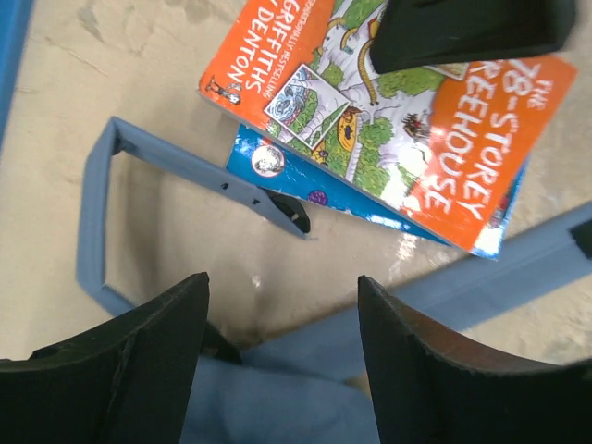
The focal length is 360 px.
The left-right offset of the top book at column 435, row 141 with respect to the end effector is 0.091 m right.
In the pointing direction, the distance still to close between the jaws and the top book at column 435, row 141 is 0.104 m.
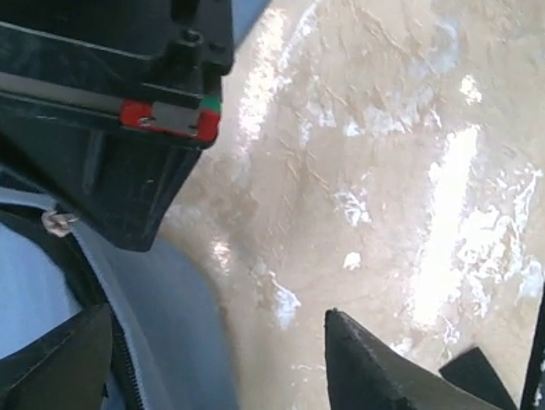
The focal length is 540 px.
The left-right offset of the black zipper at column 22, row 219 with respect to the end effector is 0.078 m left.
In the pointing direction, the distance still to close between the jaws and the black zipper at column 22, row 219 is 0.062 m.
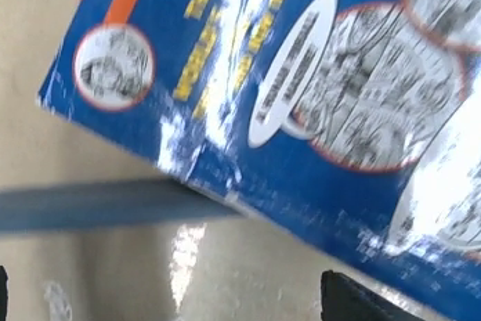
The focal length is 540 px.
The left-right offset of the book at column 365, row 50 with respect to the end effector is 0.053 m right.
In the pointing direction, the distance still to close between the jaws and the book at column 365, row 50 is 0.037 m.
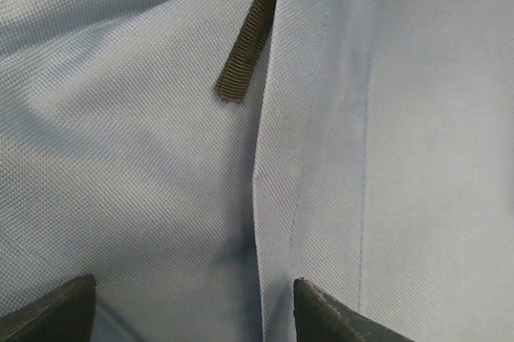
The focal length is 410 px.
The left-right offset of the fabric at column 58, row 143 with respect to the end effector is 0.044 m left.
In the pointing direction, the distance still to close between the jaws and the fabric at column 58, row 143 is 0.029 m.
